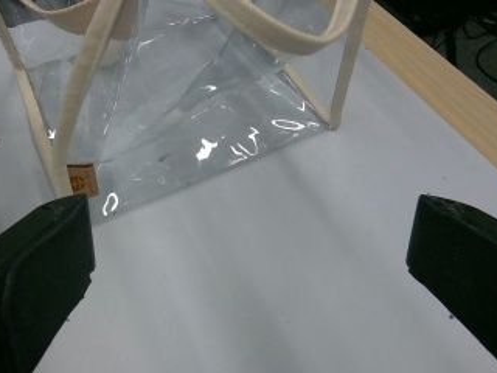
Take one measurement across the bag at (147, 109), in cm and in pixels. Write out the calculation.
Actual size ~ 28.7 cm
Edge pixels: (27, 109), (340, 109)
Apparent size = 340 - 27 = 313 px
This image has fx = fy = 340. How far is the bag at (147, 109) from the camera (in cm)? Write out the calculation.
Distance from the camera = focal length * actual size / apparent size = 340 * 28.7 / 313 = 31.2 cm
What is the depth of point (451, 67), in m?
0.392
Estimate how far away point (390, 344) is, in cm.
22.2
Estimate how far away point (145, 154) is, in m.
0.296
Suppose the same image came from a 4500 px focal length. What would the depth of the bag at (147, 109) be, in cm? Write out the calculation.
Distance from the camera = focal length * actual size / apparent size = 4500 * 28.7 / 313 = 412.6 cm
